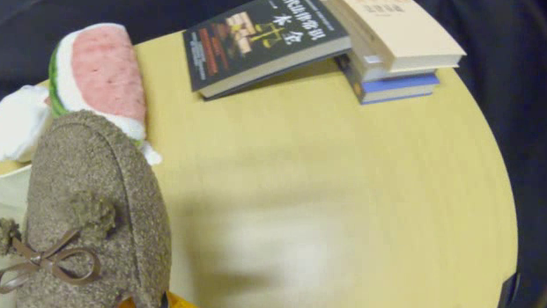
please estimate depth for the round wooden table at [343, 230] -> About 37.7 centimeters from the camera.
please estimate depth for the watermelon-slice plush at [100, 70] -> About 35.0 centimeters from the camera.
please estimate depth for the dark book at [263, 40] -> About 42.7 centimeters from the camera.
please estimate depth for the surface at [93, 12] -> About 49.8 centimeters from the camera.
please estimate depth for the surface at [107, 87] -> About 34.4 centimeters from the camera.
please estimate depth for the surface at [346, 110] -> About 46.2 centimeters from the camera.
